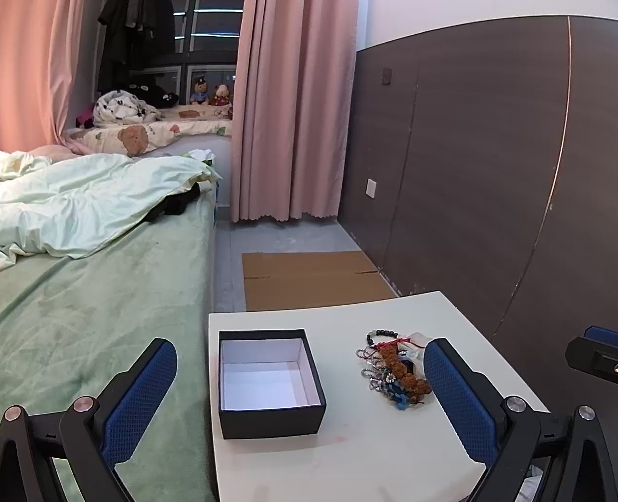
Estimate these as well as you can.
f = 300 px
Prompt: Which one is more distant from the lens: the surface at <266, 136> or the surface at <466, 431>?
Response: surface at <266, 136>

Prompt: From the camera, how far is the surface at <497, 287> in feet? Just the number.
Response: 2.6

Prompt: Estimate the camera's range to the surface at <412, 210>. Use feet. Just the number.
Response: 4.1

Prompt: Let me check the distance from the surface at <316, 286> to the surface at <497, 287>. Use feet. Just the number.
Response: 2.6

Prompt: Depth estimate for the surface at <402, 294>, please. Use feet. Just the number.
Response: 4.3

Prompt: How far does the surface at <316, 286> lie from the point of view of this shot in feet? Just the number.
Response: 4.5

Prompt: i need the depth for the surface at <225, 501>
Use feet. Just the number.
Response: 0.6

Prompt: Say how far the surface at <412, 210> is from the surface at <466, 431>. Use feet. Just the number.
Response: 4.1

